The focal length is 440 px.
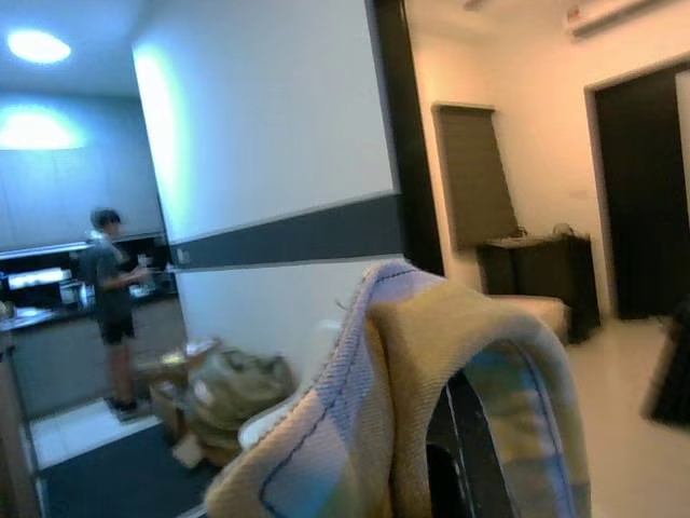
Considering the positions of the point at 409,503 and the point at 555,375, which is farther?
the point at 555,375

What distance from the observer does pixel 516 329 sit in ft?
0.294

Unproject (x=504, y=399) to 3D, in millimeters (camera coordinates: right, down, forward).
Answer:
(35, 32, 99)

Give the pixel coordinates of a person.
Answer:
[109, 302]

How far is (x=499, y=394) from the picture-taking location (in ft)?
0.324

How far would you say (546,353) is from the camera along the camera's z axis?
0.095 meters

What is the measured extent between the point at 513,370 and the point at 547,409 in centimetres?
1.1

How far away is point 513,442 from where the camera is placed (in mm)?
97

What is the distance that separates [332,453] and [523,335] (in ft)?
0.161

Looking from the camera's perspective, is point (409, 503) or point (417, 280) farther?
point (417, 280)

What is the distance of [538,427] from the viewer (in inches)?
3.86

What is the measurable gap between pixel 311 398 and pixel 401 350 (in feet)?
0.074

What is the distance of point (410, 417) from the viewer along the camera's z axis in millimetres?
74

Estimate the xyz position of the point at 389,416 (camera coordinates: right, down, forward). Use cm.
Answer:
(0.7, 2.7, 7.4)

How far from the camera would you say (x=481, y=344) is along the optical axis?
0.269ft

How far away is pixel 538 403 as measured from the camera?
3.85 inches
